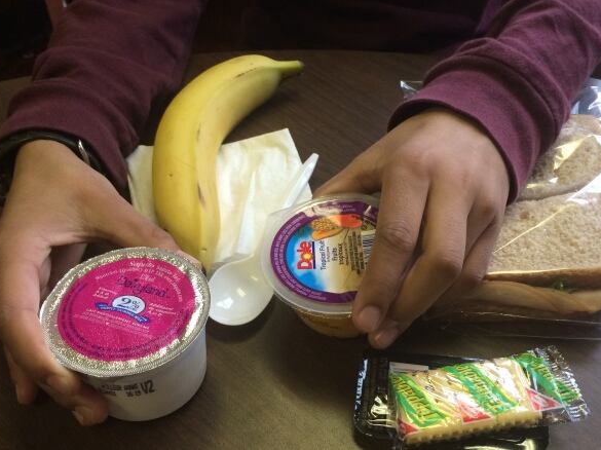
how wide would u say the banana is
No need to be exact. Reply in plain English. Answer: A grasp on the banana requires a jaw opening of about 0.04 m.
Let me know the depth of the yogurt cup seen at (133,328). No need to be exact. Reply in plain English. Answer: Along the camera's viewing axis, the yogurt cup seen at (133,328) is 0.36 m out.
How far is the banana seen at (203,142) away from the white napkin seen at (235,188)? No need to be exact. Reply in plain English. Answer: The white napkin seen at (235,188) lies at a distance from the banana seen at (203,142) of about 0.03 m.
